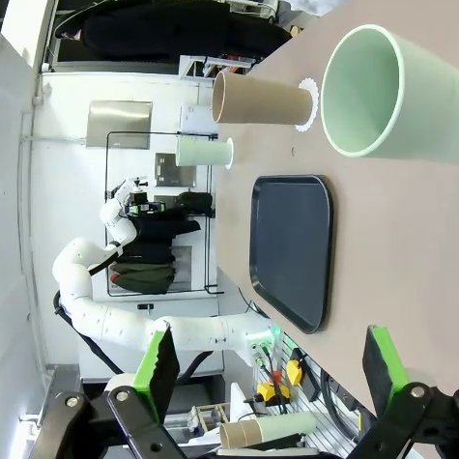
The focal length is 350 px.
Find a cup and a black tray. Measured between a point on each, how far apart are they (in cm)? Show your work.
Cup: pixel (423, 120), depth ≈ 17.9 cm
Black tray: pixel (292, 215), depth ≈ 64.6 cm
Offset across the image ≈ 4.8 cm
Depth offset = 64.6 - 17.9 = 46.7 cm
Distance = sqrt(offset across the image^2 + depth offset^2) = sqrt(4.8^2 + 46.7^2) = 46.9 cm
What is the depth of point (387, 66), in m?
0.230
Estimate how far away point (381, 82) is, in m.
0.243
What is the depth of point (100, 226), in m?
3.936
